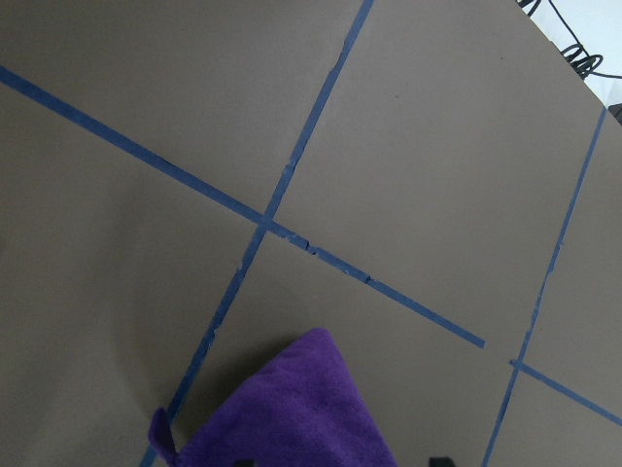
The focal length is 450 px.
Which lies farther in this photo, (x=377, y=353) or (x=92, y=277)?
(x=377, y=353)

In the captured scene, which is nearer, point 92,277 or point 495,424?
point 92,277

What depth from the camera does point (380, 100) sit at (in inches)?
18.18

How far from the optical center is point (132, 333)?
13.85 inches

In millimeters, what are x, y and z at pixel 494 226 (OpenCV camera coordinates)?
(222, -12, 549)

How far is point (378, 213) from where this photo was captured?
1.525 feet

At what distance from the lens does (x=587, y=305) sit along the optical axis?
2.133 feet

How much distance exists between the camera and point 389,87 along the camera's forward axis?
46.7 centimetres

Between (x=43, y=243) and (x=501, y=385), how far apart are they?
52.5 cm

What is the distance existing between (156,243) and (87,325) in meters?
0.078

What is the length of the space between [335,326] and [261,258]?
10.4 cm

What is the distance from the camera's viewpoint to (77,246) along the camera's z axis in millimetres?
332

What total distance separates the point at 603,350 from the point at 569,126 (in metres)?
0.336

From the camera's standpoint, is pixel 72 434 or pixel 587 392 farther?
pixel 587 392

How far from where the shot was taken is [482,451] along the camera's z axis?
550mm

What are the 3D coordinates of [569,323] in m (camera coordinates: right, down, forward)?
(0.359, 0.122, 0.629)

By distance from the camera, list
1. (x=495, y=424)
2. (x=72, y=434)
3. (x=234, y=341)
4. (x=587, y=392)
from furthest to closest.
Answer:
1. (x=587, y=392)
2. (x=495, y=424)
3. (x=234, y=341)
4. (x=72, y=434)

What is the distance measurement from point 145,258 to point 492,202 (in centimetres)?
40.3

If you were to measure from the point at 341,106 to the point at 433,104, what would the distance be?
12.1 centimetres

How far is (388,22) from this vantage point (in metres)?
0.464

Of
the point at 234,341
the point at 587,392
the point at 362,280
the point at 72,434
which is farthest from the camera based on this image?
the point at 587,392

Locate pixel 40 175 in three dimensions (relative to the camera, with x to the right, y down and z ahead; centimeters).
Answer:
(-19.2, -4.3, 31.9)

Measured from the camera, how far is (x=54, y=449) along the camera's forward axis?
32.8 cm
